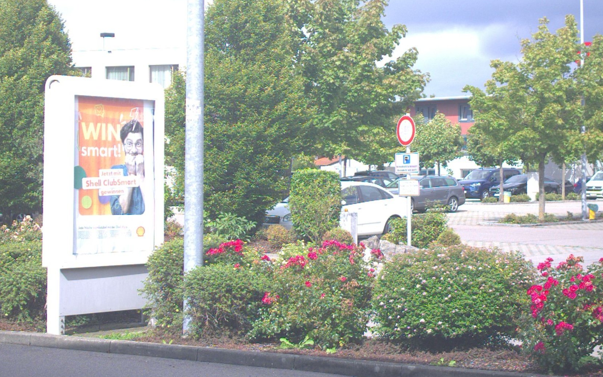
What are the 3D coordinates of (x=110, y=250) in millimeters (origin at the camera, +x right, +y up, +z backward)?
(-2038, -659, -13380)

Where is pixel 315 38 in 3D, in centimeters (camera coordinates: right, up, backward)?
(36, 382, -3217)

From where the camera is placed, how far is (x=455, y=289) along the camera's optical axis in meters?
10.2

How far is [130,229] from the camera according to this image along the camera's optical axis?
44.6 feet

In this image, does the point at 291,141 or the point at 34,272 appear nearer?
the point at 34,272

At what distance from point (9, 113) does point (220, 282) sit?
2179 cm

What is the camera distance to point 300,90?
2727 cm

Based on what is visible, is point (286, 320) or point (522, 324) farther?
point (286, 320)

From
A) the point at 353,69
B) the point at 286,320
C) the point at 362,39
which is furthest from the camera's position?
the point at 362,39

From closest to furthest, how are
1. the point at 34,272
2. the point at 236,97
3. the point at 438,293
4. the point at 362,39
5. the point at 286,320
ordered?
1. the point at 438,293
2. the point at 286,320
3. the point at 34,272
4. the point at 236,97
5. the point at 362,39

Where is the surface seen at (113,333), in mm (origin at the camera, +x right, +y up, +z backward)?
(-2032, -1552, -13528)

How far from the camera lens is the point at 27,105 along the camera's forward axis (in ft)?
105

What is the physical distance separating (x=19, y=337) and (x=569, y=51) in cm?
2992

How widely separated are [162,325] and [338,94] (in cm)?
1627

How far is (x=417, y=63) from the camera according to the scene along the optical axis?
32.4 metres

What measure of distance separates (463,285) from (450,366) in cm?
66

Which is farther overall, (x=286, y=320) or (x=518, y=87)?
(x=518, y=87)

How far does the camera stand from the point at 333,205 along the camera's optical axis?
25095 mm

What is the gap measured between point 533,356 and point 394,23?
2138cm

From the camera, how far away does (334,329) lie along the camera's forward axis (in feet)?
35.4

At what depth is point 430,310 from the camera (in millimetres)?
10240

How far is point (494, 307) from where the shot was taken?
10204mm

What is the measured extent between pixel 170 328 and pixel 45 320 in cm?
144
